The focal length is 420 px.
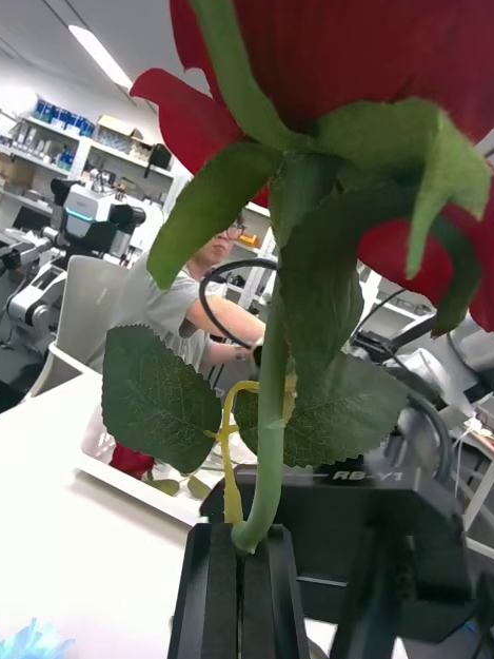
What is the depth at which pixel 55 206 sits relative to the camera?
7.540 ft

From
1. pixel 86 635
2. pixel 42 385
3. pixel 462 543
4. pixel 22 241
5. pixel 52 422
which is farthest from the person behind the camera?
pixel 22 241

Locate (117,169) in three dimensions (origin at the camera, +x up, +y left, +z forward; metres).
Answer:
(2.291, 1.850, 5.852)

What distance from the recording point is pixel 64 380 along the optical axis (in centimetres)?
136.1

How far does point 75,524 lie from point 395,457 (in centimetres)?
49.8

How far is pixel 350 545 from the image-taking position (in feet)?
0.58

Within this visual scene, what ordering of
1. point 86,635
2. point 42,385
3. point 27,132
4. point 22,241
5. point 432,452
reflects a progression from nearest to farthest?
point 432,452
point 86,635
point 42,385
point 22,241
point 27,132

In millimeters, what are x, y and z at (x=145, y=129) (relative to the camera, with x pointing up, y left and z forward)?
(2832, 1428, 5784)

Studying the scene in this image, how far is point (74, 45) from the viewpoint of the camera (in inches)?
180.36

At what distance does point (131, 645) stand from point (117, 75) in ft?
19.44

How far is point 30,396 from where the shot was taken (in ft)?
4.50

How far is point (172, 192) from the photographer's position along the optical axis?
5.86 m

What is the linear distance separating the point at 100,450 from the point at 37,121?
6236 mm

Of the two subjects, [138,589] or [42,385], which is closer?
[138,589]

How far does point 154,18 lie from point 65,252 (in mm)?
2756

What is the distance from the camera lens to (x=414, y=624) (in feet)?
0.55

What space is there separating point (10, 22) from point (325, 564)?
606.0 centimetres

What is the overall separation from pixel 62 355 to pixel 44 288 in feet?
3.15

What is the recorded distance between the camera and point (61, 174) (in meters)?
5.77

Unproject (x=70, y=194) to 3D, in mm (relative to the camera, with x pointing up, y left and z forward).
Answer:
(700, 917, 2119)

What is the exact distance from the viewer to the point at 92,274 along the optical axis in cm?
153.7

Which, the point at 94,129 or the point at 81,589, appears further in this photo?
the point at 94,129
